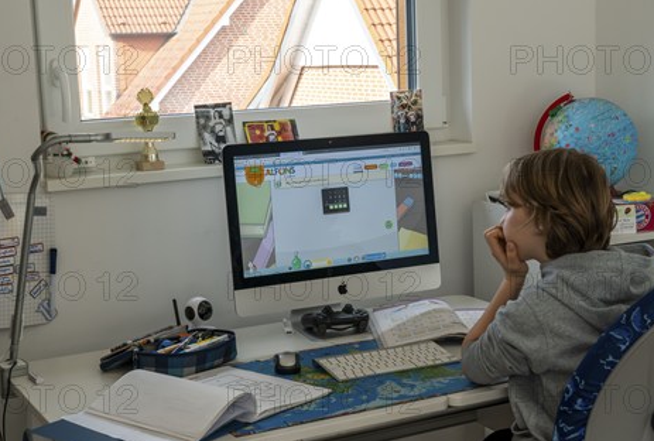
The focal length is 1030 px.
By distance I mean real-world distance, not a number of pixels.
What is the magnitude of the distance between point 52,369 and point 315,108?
0.99m

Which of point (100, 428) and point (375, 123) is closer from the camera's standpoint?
point (100, 428)

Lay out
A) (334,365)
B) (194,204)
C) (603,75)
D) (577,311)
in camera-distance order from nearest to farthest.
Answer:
(577,311)
(334,365)
(194,204)
(603,75)

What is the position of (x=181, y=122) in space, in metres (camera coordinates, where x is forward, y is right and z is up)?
(2.67, -0.38, 0.25)

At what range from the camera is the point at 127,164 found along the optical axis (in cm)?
260

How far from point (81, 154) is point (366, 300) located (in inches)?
32.9

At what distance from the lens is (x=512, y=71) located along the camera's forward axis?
9.71 ft

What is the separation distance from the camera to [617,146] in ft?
8.98

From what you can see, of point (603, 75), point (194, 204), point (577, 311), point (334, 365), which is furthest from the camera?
point (603, 75)

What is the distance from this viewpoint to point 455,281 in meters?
2.96

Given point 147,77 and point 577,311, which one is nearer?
point 577,311

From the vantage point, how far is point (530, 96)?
2991 millimetres

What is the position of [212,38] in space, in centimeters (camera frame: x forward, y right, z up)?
(271, -30, 48)

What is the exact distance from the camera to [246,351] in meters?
2.39

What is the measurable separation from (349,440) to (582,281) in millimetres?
651

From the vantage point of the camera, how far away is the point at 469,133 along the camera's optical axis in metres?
2.92

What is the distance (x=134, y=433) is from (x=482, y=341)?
0.67 m

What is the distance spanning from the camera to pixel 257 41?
2.76m

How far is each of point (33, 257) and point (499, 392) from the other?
112 centimetres

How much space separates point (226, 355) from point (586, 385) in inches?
35.1

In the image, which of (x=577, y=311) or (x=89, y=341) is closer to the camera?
(x=577, y=311)

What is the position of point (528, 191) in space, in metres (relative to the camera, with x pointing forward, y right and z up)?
(1.93, 0.38, 0.05)

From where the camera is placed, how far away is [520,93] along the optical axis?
2.98 m
